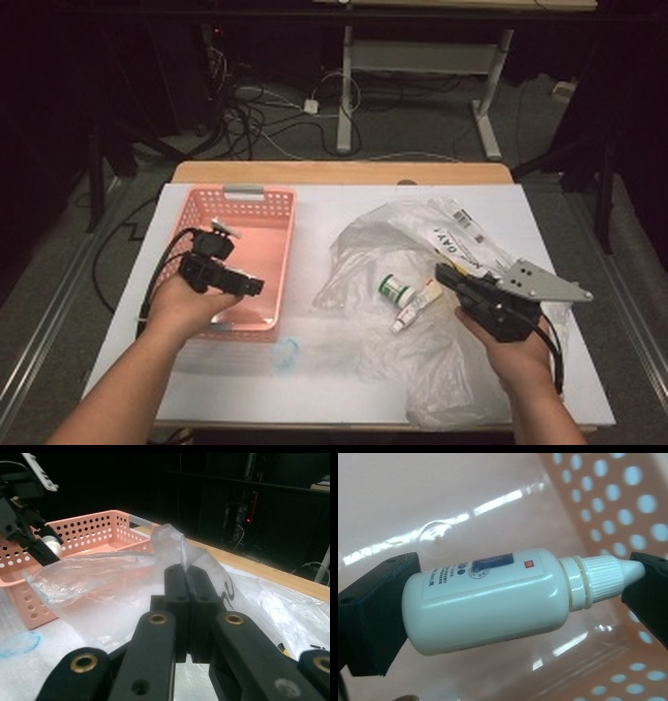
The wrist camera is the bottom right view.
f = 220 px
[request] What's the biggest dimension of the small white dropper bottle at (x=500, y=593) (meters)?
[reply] Approx. 0.086 meters.
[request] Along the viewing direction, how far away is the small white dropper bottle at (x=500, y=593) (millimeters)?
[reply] Approx. 71 millimeters.
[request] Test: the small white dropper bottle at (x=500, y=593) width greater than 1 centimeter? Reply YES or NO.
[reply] YES.
